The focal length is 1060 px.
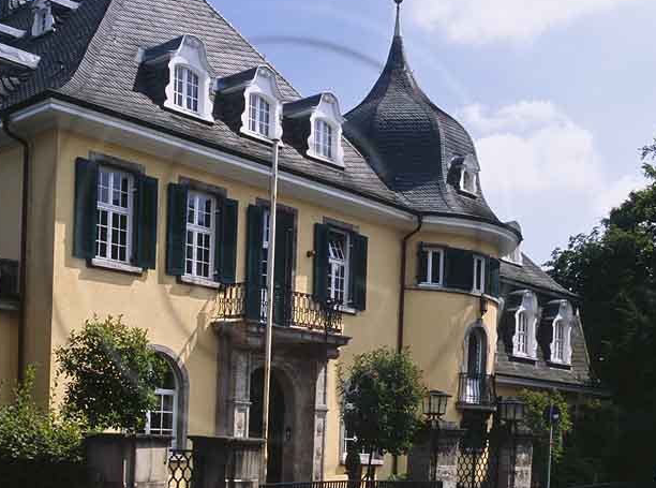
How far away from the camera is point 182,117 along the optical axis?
19.8m

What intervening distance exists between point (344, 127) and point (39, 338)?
38.3 feet

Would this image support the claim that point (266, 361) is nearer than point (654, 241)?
Yes

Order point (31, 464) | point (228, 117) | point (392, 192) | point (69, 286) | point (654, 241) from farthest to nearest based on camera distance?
point (654, 241) > point (392, 192) > point (228, 117) > point (69, 286) > point (31, 464)

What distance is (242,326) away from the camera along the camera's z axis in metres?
20.1

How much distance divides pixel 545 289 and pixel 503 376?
5720 mm

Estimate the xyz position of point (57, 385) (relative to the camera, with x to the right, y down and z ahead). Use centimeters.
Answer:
(-449, 235, 1736)

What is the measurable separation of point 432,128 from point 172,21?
7718 mm

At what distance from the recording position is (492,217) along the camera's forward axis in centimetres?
2662

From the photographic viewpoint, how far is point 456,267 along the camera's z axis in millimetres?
25767

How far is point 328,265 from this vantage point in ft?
75.6

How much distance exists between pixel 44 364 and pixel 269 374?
4.41 metres

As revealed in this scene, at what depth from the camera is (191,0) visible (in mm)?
24062

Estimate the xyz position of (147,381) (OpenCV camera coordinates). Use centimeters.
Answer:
(-262, 199, 1524)

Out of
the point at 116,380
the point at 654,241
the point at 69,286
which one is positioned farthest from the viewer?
the point at 654,241

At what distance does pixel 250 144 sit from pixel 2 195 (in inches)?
200

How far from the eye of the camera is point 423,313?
25420 mm

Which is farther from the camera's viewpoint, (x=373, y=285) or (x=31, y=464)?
(x=373, y=285)

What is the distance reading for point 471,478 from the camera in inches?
759

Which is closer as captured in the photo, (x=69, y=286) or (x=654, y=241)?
(x=69, y=286)

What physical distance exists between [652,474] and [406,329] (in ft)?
32.6

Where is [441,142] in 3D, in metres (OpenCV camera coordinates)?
(2.85, -2.57, 26.86)

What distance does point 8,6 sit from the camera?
27624 mm
